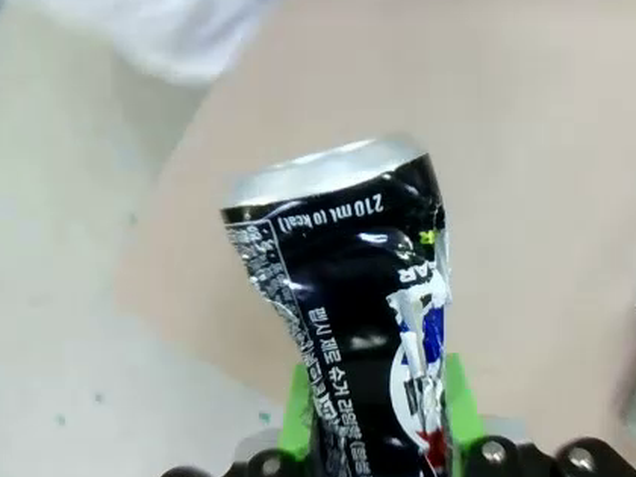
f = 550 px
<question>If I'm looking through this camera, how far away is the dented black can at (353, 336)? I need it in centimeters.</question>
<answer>11.6cm, roughly.</answer>
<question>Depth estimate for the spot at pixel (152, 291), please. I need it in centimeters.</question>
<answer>31.2cm.</answer>
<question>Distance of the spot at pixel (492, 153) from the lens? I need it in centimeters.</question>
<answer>Somewhere near 29.8cm.</answer>
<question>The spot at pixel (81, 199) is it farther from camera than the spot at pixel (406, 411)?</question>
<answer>Yes</answer>
